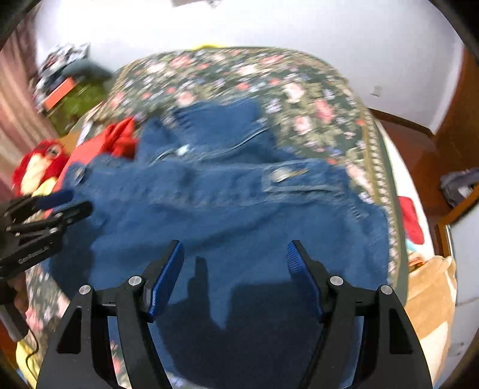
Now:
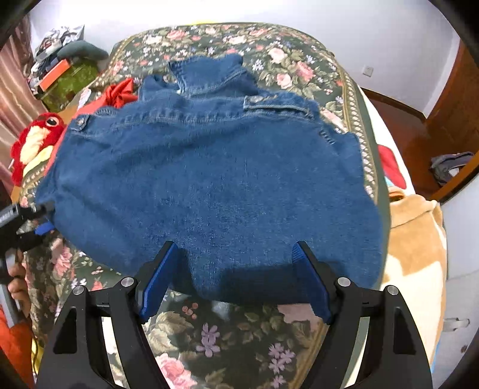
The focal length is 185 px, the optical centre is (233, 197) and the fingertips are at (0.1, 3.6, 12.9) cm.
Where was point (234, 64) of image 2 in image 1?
[251, 120]
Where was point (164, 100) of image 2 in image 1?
[168, 173]
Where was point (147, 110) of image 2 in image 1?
[149, 184]
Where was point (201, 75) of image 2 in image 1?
[211, 133]
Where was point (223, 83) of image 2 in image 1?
[238, 146]
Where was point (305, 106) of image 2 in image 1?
[336, 181]
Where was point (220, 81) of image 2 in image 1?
[235, 143]
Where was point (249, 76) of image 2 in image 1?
[267, 133]
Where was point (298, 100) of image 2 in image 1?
[329, 175]
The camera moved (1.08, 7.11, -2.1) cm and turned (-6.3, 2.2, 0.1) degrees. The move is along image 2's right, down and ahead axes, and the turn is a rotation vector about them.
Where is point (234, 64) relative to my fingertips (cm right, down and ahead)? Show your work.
Match in image 1: (251, 120)
Lens distortion: too large to triangulate
Depth ≈ 20.3 cm
Right of the camera ≈ 0.1 cm
Down from the camera ≈ -18.0 cm
Offset = (right, down, depth) − fingertips = (0.1, -18.0, 20.3) − (0.1, 3.6, 12.9) = (0.0, -21.6, 7.4) cm
Between the fingers? no
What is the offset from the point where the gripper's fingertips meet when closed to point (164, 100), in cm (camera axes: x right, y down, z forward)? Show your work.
Match in image 1: (168, 173)
Lens distortion: too large to triangulate
Depth ≈ 18.8 cm
Right of the camera ≈ -8.2 cm
Down from the camera ≈ -11.6 cm
Offset = (right, down, depth) − fingertips = (-8.2, -11.6, 18.8) − (0.1, 3.6, 12.9) = (-8.3, -15.2, 5.9) cm
Between the fingers? no
